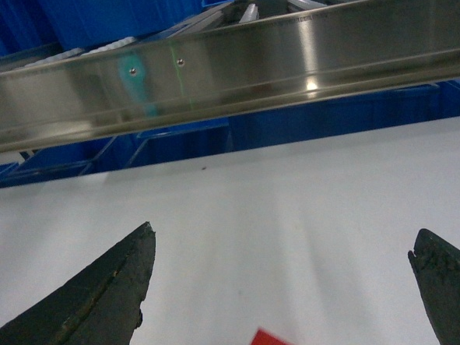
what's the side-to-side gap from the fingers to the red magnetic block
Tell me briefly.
Roughly 0.5 centimetres to the left.
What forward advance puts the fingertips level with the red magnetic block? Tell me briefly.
Around 5.3 centimetres to go.
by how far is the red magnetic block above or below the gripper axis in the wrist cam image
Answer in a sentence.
Shift 14.4 centimetres down to line up.
